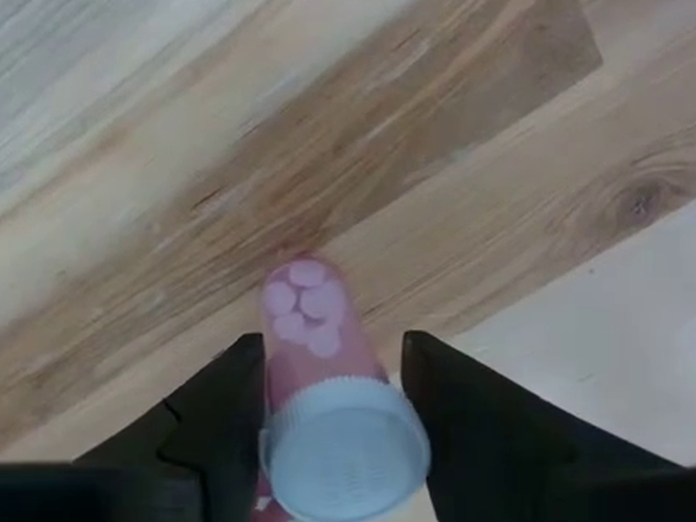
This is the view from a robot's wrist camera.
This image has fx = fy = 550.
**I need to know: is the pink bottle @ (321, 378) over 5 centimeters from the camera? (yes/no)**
yes

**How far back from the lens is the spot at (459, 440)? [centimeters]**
Estimated at 8.1 centimeters.

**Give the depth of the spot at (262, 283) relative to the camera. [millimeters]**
Estimated at 138 millimeters.

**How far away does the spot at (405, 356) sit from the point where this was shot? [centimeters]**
About 10.5 centimeters.

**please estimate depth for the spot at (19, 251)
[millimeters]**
Approximately 127 millimeters.

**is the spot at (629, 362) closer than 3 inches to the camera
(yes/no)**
no

